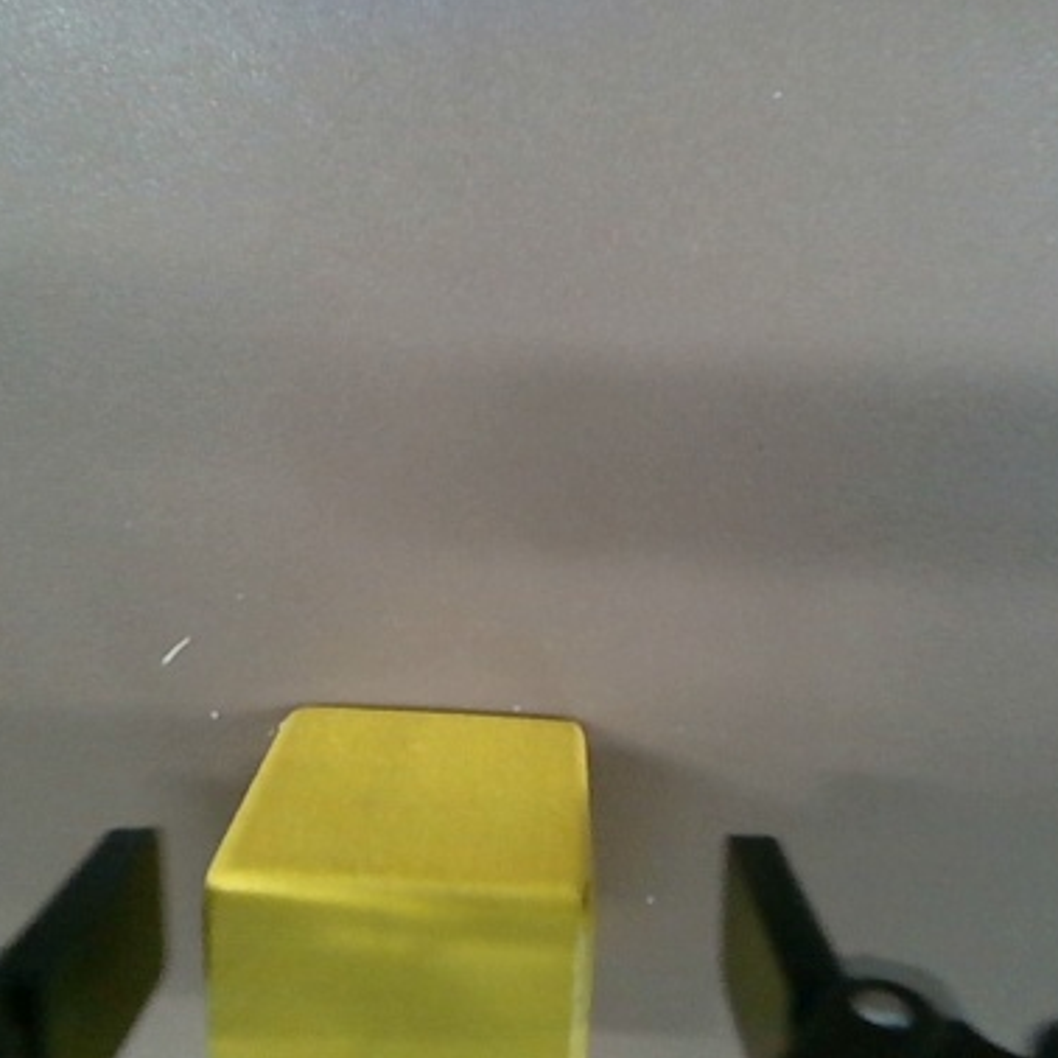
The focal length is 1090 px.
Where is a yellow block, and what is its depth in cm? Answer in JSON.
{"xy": [401, 866], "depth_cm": 13.7}
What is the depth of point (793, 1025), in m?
0.114
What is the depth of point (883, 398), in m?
0.164
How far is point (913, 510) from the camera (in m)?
0.168
